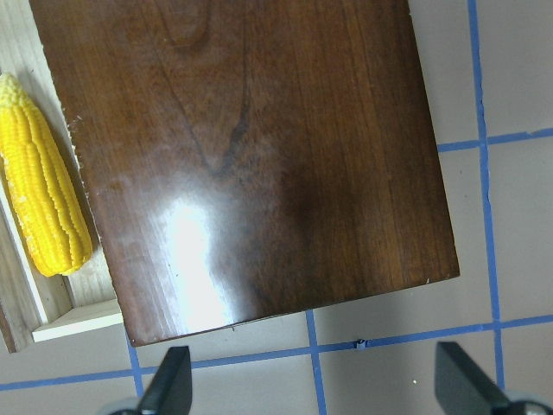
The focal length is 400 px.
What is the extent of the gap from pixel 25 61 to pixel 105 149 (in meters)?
0.232

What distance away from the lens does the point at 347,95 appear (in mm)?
277

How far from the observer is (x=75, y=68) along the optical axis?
28.1cm

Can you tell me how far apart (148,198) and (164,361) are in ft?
0.572

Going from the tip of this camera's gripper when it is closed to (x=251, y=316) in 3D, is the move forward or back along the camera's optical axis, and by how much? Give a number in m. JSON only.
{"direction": "forward", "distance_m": 0.129}

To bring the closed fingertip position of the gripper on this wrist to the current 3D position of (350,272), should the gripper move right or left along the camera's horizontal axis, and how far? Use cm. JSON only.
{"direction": "right", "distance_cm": 3.8}

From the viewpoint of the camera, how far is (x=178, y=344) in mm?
533

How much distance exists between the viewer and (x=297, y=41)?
10.83 inches

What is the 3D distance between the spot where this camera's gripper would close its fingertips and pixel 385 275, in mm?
139

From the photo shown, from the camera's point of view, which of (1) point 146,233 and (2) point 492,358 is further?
(2) point 492,358

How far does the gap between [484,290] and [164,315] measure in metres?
0.414

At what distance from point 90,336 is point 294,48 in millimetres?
466

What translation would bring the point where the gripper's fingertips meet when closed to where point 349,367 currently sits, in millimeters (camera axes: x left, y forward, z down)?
(-80, 370, 155)

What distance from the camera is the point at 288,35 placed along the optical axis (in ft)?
0.903

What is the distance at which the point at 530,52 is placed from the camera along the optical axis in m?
0.478

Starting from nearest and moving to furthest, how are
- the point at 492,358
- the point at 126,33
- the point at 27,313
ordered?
the point at 126,33
the point at 27,313
the point at 492,358

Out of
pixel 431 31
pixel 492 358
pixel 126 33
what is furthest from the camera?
pixel 492 358

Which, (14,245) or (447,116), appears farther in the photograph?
(447,116)

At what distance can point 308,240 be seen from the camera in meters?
0.287

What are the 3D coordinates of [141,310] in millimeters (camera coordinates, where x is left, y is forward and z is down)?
(101, 291, 76)

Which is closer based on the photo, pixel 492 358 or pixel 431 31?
pixel 431 31

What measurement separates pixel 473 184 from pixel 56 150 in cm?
46.9

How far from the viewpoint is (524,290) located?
1.686 feet

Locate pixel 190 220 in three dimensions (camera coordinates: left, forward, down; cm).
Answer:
(6.5, 28.8, 1.0)

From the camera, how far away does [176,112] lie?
282 millimetres

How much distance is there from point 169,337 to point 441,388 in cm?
21.5

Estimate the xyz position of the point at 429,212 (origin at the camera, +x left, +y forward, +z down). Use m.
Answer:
(-0.106, 0.283, 0.004)
